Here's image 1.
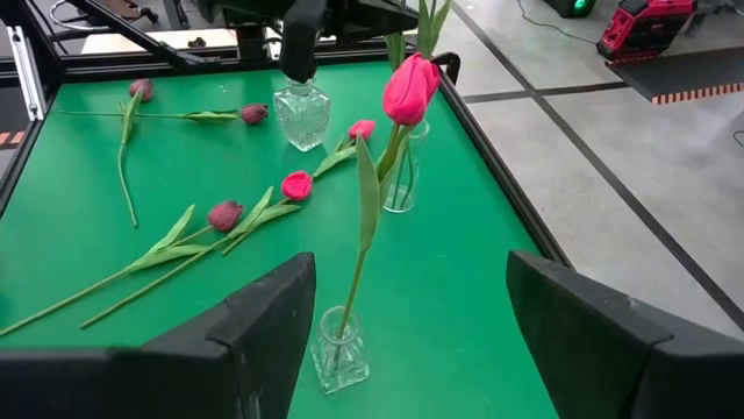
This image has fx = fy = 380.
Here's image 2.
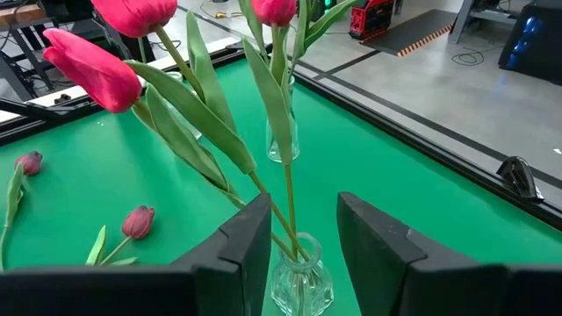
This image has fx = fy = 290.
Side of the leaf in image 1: left.
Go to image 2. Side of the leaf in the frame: left.
